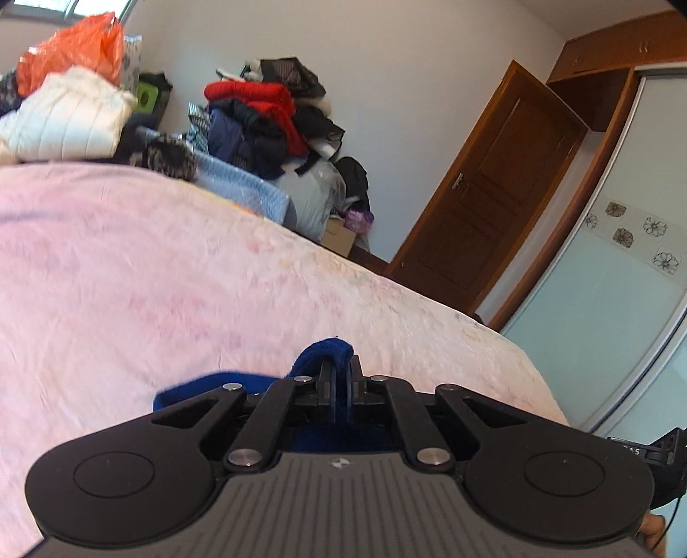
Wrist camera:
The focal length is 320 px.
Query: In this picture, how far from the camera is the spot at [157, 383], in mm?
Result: 247 millimeters
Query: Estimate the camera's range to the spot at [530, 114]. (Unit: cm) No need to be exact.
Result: 187 centimeters
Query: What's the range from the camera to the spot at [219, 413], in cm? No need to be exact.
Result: 7 centimeters
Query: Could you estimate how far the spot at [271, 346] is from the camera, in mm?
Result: 373 millimeters
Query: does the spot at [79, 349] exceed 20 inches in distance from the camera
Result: nope
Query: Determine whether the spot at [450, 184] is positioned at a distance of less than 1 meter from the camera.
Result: nope
